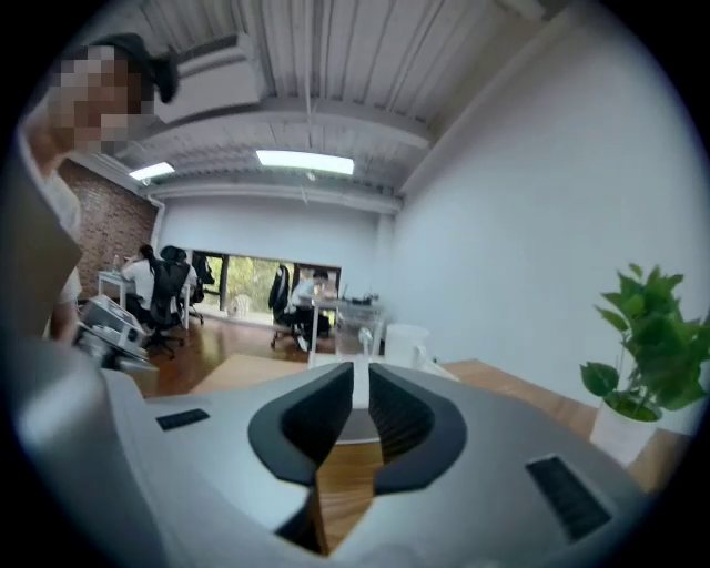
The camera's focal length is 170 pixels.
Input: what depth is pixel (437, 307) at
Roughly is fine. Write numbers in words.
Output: One hundred sixty-three centimetres
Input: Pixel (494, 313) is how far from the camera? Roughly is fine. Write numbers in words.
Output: Ninety-seven centimetres
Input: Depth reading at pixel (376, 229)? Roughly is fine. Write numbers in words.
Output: Three hundred forty-six centimetres
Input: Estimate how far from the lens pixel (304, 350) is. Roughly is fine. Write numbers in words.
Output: Two hundred eighteen centimetres
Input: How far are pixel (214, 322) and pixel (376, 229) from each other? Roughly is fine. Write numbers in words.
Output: Three hundred seventy-seven centimetres
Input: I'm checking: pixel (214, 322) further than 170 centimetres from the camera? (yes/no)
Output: Yes
